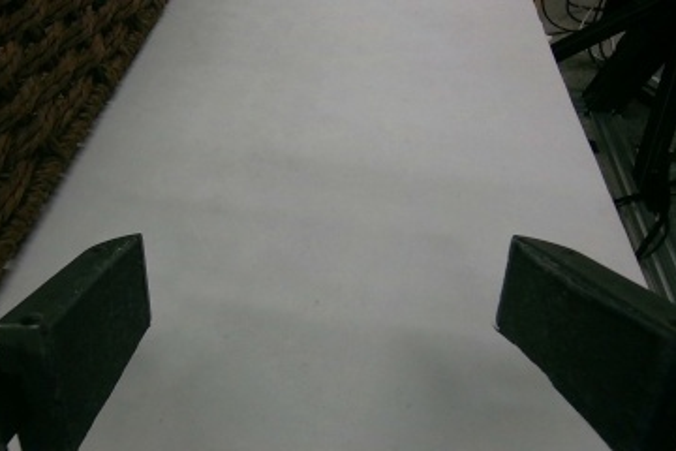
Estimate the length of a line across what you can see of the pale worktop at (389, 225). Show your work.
Physical span: about 19.2 cm
Edge pixels: (38, 225), (620, 225)
Span in the image = 620 - 38 = 582 px
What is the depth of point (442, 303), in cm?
11.8
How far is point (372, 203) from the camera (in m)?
0.139
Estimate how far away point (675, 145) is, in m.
1.030
